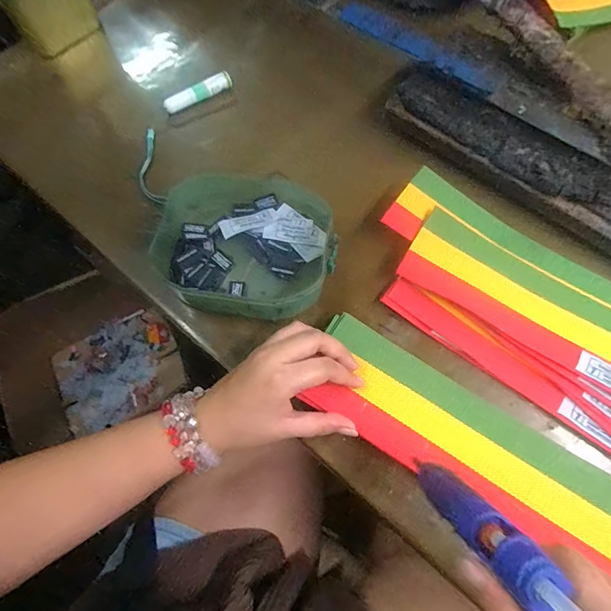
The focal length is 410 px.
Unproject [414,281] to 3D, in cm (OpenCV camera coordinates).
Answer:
(10.2, -2.2, 38.2)

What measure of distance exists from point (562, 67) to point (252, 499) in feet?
1.800

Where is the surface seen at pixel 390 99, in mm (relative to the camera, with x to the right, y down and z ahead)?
(92, -225, 444)

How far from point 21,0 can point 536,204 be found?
63.8cm

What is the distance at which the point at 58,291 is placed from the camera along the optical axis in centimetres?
95.7

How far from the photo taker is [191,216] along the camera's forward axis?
16.86 inches

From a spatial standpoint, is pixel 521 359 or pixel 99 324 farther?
pixel 99 324

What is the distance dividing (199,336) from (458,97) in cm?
36.2

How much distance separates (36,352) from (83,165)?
62.4cm

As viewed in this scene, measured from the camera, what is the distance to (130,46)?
24.24 inches

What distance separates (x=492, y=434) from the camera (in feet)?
1.161

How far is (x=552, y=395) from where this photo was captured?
34.8 cm

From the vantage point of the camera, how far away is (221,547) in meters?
0.406

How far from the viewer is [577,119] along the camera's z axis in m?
0.393

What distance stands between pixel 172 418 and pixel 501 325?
0.289 meters

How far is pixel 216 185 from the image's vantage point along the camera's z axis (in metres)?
0.434

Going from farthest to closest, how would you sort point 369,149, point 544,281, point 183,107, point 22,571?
point 183,107, point 369,149, point 544,281, point 22,571

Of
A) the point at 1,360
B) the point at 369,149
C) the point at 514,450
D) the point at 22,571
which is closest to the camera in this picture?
the point at 22,571

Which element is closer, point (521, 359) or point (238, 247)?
point (521, 359)

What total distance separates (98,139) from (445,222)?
59.3 cm

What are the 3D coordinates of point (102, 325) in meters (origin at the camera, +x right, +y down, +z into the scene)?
(-0.566, 0.056, 1.133)

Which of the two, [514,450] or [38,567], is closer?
[38,567]

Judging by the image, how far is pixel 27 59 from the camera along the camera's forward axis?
1.771 feet
